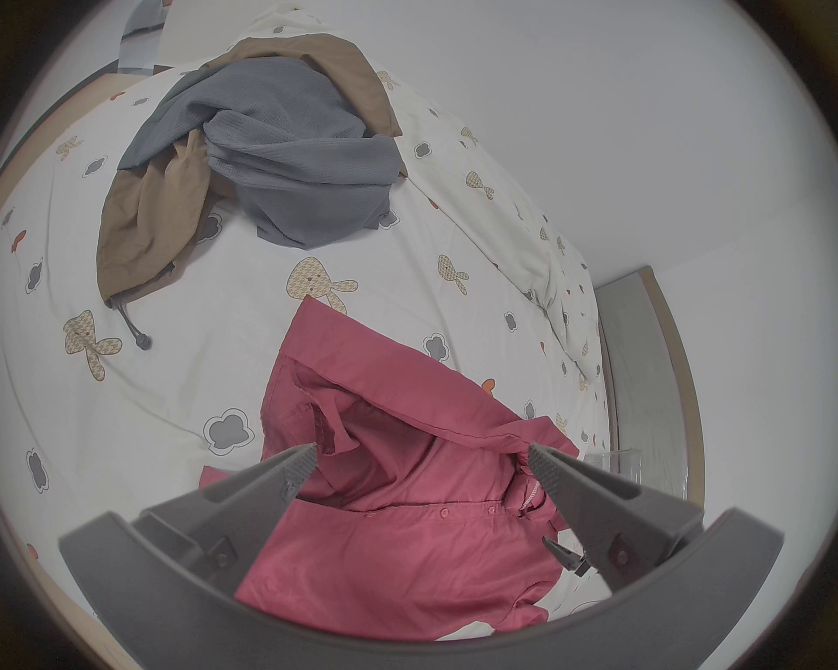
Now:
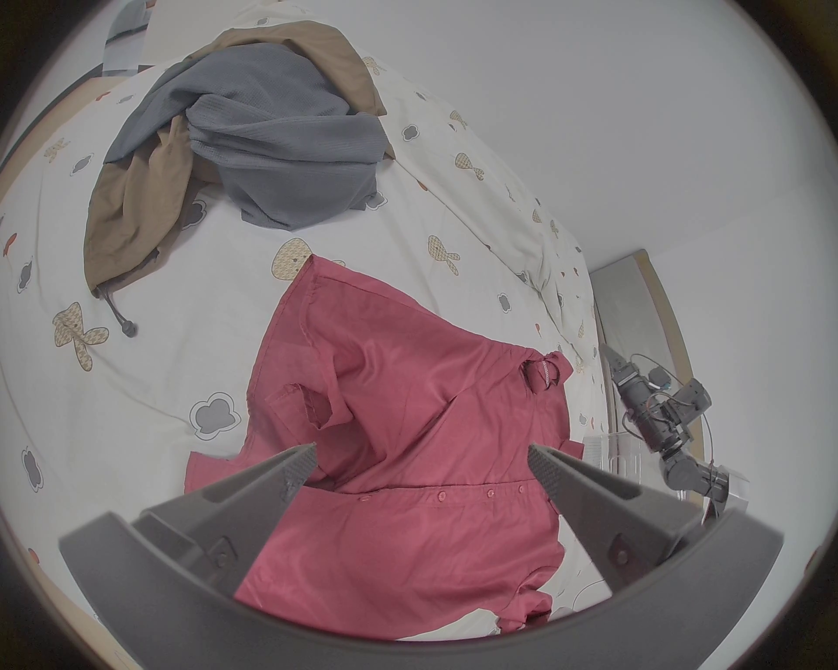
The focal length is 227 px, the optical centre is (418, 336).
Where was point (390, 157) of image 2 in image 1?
[403, 175]
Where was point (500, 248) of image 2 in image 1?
[508, 267]
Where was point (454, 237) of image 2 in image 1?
[463, 256]
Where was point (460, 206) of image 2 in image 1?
[470, 225]
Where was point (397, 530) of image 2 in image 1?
[401, 544]
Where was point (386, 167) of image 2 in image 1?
[399, 186]
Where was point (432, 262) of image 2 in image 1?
[441, 282]
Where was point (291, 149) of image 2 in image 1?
[309, 171]
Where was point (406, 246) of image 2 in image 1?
[416, 266]
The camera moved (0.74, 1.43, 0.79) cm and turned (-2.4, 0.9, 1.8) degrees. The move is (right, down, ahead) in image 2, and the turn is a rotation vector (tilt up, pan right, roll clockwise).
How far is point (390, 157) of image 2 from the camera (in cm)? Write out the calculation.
Match in image 1: (403, 175)
Lens distortion: too large to triangulate
Estimated depth: about 37.1 cm
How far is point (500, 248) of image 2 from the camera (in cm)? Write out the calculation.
Match in image 1: (508, 267)
Lens distortion: small
With the camera's turn undone = (508, 267) rotated by (2.4, -0.9, -1.8) degrees = (503, 254)
Shift in y = 254 - 248 = 6 px, too small to triangulate
Estimated depth: about 51.6 cm
